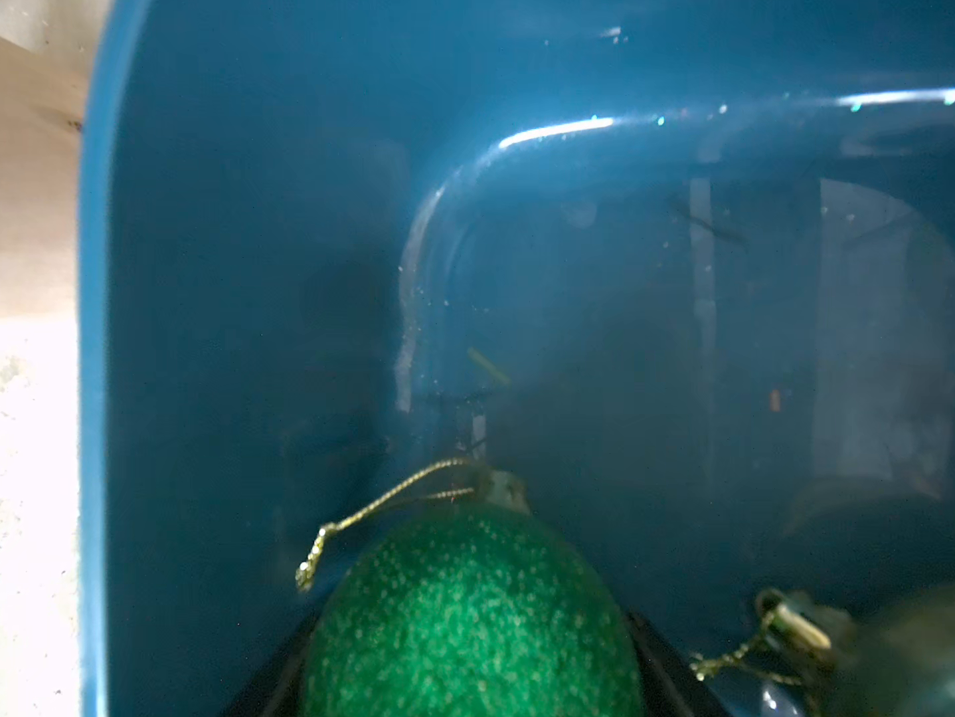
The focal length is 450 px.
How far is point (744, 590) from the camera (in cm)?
9.2
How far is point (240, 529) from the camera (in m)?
0.08
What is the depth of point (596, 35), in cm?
7.8
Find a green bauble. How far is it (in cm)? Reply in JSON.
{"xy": [472, 668], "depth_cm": 6.3}
